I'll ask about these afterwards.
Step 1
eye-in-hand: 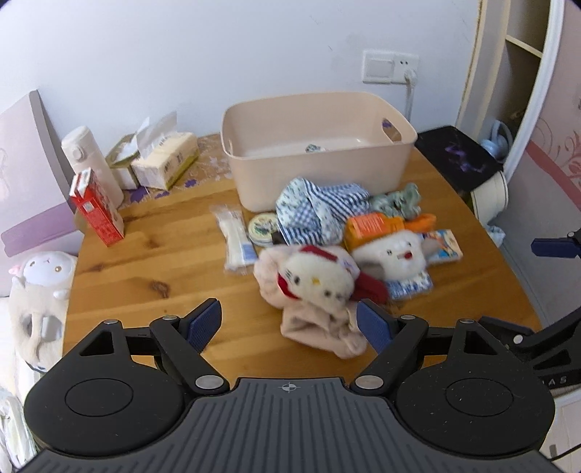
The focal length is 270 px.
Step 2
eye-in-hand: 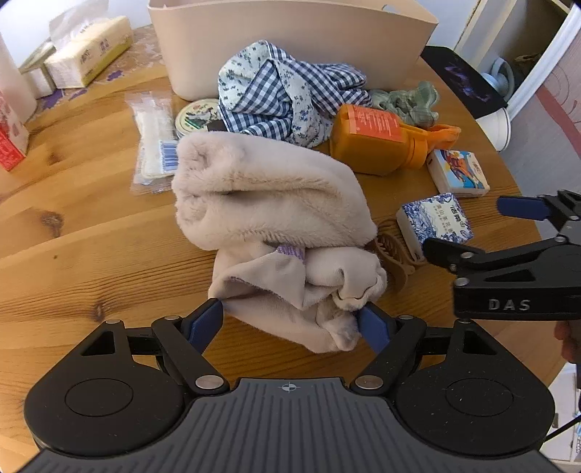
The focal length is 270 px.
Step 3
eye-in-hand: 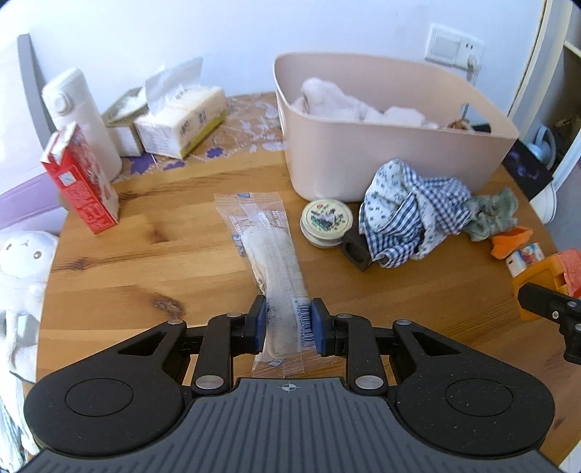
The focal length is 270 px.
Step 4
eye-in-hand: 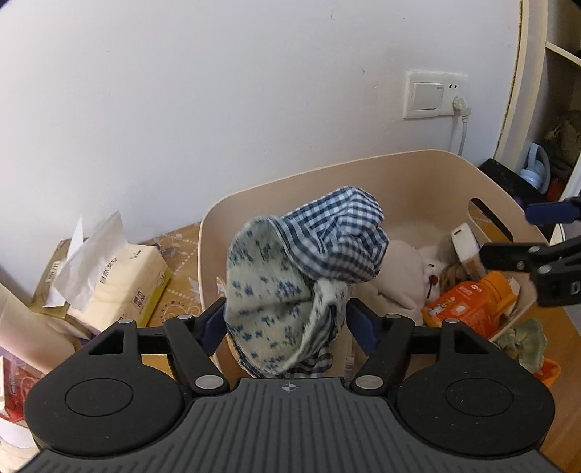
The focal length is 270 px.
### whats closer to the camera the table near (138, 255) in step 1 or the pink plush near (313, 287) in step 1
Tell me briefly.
Looks like the pink plush.

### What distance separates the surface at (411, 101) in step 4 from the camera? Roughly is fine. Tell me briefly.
Estimated at 38 cm.

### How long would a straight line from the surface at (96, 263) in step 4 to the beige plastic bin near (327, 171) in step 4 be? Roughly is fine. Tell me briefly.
Looks like 27 cm.

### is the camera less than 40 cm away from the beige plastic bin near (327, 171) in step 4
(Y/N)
Y

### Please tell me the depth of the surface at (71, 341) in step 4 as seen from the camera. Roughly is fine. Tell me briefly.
About 26 cm.

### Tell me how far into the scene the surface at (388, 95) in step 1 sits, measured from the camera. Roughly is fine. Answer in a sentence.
It's 63 cm away.

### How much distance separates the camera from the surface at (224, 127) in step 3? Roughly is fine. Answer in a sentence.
Its depth is about 40 cm.

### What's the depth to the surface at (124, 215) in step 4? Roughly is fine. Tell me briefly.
34 cm or so.

